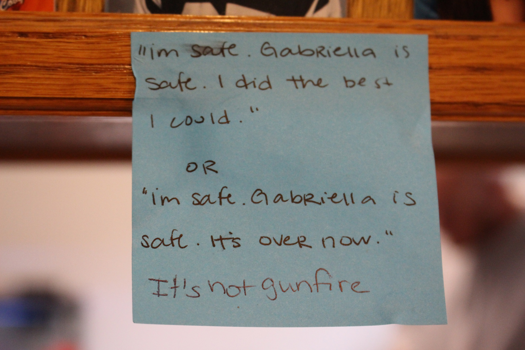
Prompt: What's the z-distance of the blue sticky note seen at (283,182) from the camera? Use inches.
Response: 3.9

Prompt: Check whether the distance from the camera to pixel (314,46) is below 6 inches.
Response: Yes

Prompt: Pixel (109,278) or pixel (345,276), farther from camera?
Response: pixel (109,278)

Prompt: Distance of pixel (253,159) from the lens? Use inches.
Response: 3.9

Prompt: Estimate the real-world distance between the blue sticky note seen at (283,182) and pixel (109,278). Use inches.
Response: 2.5

